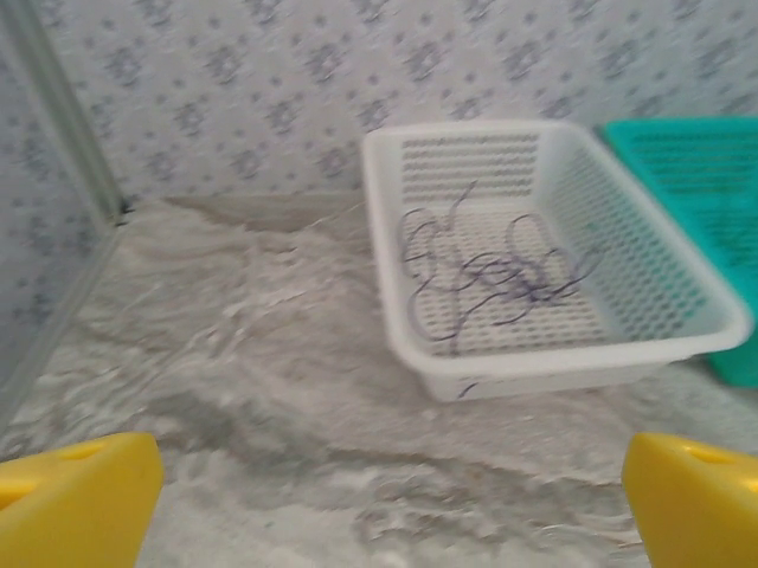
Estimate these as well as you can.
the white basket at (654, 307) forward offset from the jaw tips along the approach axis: 29.2 centimeters
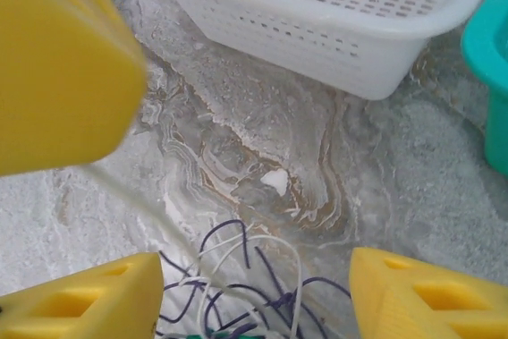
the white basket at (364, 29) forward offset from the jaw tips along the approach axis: 11.2 centimeters
